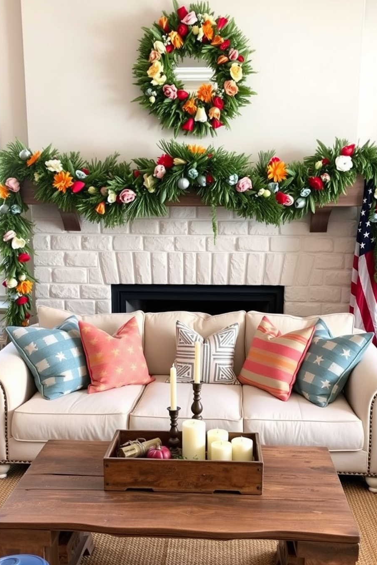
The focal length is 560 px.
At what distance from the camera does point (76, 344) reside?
298 centimetres

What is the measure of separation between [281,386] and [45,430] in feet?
3.80

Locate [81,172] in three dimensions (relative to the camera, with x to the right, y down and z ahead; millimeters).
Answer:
(-623, -640, 3277)

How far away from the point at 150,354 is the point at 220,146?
1317 millimetres

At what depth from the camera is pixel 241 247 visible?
11.6 ft

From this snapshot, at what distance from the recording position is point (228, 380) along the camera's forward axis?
2996 mm

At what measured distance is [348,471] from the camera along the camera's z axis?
2637 mm

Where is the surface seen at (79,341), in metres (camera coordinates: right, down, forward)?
(-0.58, 0.31, 3.00)

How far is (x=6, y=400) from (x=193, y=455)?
45.5 inches

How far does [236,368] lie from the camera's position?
316 centimetres

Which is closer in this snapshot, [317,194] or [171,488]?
[171,488]

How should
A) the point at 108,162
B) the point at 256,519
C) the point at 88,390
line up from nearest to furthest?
the point at 256,519 → the point at 88,390 → the point at 108,162

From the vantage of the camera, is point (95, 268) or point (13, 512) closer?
point (13, 512)

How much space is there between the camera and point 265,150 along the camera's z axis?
3397 mm

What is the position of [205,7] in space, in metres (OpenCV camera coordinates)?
(0.10, -1.58, 3.24)

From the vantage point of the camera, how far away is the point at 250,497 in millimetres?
1833

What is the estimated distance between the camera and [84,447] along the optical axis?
7.14 ft

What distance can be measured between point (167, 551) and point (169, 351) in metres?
1.14

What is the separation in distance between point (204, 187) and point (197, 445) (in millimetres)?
1724

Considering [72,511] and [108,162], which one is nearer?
[72,511]

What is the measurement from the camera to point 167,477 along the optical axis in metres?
1.86

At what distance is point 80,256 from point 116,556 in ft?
6.34

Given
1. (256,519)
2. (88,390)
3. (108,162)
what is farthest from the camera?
(108,162)
